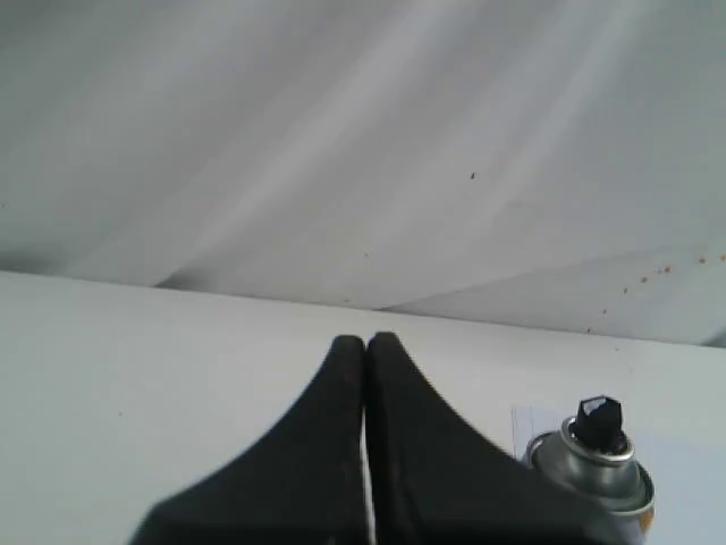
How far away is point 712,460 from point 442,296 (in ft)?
1.06

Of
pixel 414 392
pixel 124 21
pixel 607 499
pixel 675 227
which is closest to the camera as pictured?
pixel 414 392

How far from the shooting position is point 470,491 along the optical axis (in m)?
0.06

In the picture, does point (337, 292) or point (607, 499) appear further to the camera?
point (337, 292)

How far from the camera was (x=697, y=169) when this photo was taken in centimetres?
63.2

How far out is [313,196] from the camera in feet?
2.19

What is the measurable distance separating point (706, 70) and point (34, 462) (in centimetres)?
71.3

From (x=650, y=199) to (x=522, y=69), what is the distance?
8.46 inches

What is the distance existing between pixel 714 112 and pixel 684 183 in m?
0.08

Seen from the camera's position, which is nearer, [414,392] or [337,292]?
[414,392]

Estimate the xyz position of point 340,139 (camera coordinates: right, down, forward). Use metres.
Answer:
(-0.023, -0.124, 0.639)

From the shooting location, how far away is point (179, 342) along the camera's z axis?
0.60 metres

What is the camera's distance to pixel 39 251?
0.72 m

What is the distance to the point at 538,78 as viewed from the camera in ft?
1.97

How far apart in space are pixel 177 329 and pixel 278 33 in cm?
34.1

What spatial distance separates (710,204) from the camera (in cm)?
64.7

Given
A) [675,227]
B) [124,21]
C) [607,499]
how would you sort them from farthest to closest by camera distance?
[675,227] → [124,21] → [607,499]

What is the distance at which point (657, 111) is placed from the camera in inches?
23.99

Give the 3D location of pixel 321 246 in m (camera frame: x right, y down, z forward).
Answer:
(-0.049, -0.001, 0.692)

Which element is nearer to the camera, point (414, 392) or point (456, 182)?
point (414, 392)

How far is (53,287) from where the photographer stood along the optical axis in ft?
2.26

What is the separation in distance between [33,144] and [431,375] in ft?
1.75

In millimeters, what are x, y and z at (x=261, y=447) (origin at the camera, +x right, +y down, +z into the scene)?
(-13, 26, 74)
